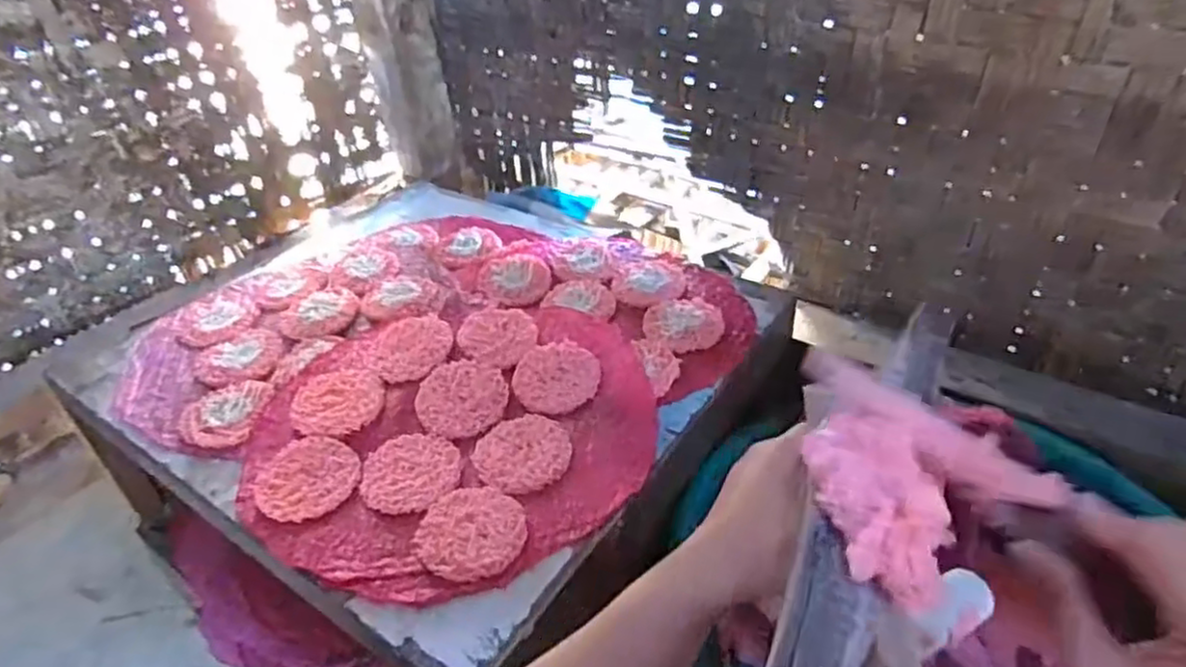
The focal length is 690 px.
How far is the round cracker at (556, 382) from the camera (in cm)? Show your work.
Edges: (512, 378), (601, 378)
Actual size: about 8.4 cm
Apparent size = 601 - 512 = 89 px
Depth = focal length * actual size / apparent size = 690 * 8.4 / 89 = 65.1 cm
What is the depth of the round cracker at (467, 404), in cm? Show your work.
Edges: (414, 399), (509, 399)
Actual size: about 8.5 cm
Apparent size = 509 - 414 = 95 px
Depth = focal length * actual size / apparent size = 690 * 8.5 / 95 = 61.7 cm
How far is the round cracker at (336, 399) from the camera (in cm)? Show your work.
Edges: (291, 402), (385, 402)
Actual size: about 8.6 cm
Apparent size = 385 - 291 = 94 px
Depth = focal length * actual size / apparent size = 690 * 8.6 / 94 = 63.1 cm
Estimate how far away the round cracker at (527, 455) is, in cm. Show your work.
Edges: (471, 455), (572, 455)
Actual size: about 8.5 cm
Apparent size = 572 - 471 = 101 px
Depth = focal length * actual size / apparent size = 690 * 8.5 / 101 = 58.1 cm
